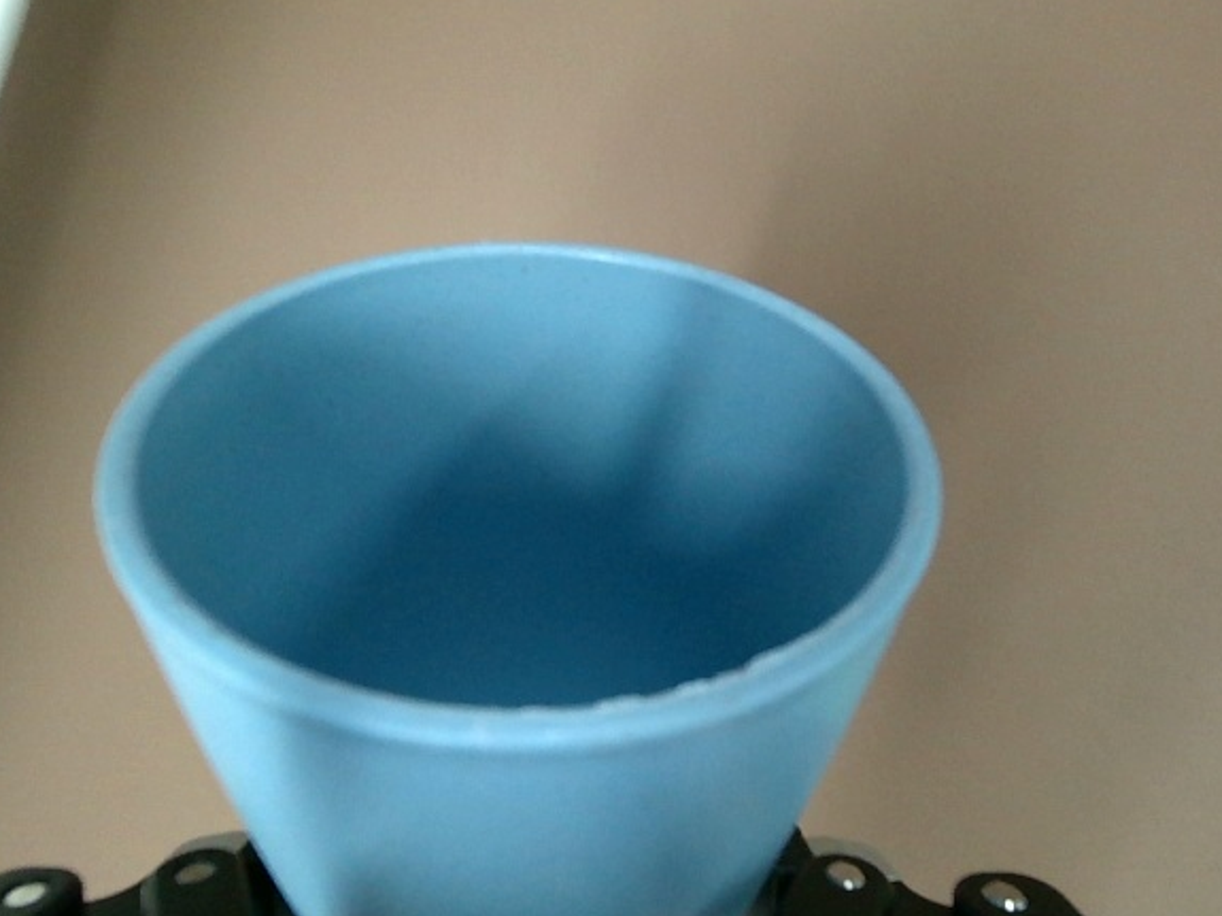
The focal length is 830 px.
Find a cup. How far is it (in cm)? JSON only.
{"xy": [528, 649], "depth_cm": 17.9}
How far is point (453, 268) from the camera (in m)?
0.14
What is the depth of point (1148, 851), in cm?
41.3
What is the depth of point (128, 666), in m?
0.42
